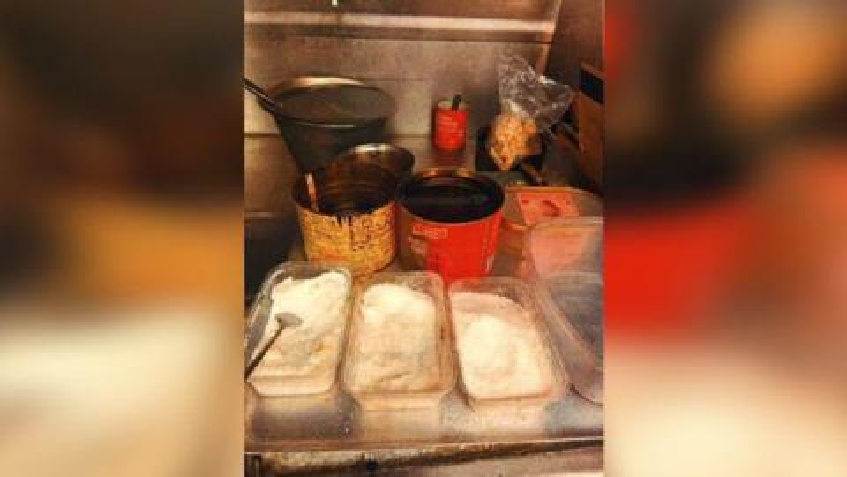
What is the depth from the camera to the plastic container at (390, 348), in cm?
75.8
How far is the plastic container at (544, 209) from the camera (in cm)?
102.5
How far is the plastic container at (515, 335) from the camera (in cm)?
79.0
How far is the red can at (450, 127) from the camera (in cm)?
141.4
